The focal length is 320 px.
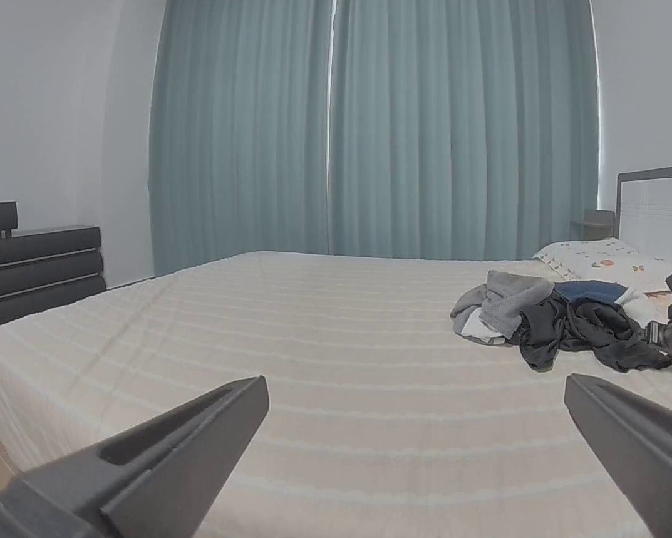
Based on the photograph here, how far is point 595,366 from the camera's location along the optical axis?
484 millimetres

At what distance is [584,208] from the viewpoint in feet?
5.102

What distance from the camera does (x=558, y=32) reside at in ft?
4.351

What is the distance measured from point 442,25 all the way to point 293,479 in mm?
2210

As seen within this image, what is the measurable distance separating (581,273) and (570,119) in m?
1.173

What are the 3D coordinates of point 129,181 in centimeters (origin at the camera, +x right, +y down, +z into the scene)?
(-168.2, -63.8, 241.1)

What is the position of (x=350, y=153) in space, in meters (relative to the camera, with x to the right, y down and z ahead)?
(0.074, -0.713, 1.952)

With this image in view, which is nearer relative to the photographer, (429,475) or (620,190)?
(429,475)

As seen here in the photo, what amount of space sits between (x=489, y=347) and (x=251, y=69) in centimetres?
232.4

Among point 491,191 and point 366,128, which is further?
point 366,128

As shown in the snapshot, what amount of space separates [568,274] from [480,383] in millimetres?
816

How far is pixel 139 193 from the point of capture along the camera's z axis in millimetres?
2512

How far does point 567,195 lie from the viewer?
62.34 inches

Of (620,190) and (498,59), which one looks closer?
(620,190)

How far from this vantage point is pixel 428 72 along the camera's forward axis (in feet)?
5.486

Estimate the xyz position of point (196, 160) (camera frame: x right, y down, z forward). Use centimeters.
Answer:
(-108.8, -78.9, 236.4)

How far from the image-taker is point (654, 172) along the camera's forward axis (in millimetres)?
872

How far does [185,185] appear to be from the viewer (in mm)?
2447

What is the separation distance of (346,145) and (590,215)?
1.566 meters

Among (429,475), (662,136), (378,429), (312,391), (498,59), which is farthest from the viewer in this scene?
(498,59)

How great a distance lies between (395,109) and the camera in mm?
1795

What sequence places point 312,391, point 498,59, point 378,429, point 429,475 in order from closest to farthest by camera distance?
point 429,475, point 378,429, point 312,391, point 498,59

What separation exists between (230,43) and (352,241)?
68.91 inches
